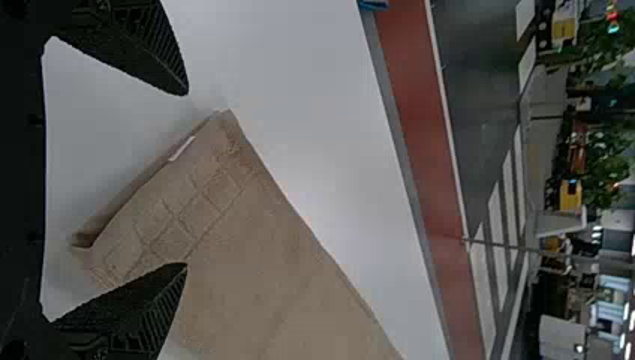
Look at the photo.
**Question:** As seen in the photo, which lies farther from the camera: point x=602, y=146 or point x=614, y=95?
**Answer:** Point x=602, y=146

